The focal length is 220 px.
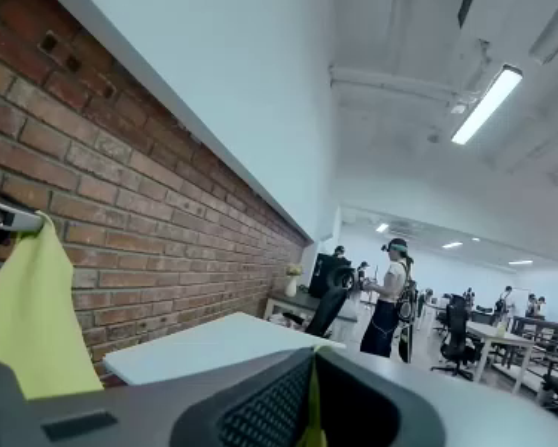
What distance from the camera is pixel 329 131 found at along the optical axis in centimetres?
230.0

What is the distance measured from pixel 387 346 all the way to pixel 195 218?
2.171 metres

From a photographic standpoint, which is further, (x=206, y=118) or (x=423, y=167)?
(x=423, y=167)

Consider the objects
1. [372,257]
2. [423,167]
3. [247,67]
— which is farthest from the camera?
[372,257]

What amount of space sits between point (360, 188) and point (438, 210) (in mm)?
1220

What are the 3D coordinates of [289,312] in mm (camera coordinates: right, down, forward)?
(75, 752, 1825)

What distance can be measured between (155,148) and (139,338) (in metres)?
0.649

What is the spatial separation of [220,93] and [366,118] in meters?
2.411

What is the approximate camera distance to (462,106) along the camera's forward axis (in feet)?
4.752

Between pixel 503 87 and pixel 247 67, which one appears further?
pixel 503 87

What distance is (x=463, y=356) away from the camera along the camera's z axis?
71.67 inches

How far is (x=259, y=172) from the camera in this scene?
106.5cm

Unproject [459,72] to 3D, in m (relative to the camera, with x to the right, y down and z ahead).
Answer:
(1.575, -1.440, 1.436)

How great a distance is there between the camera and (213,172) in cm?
96.2

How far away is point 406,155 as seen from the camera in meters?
3.010

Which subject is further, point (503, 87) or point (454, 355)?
point (454, 355)

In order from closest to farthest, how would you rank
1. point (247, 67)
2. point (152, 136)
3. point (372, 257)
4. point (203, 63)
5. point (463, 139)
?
point (203, 63)
point (152, 136)
point (247, 67)
point (463, 139)
point (372, 257)

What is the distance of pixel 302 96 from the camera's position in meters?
1.322

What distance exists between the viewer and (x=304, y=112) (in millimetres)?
1426

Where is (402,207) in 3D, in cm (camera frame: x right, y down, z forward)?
(179.0, -24.6, 294.7)

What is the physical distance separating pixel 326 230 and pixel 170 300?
2.613 metres

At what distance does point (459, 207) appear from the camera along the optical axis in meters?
2.661

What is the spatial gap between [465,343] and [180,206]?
301.2 centimetres
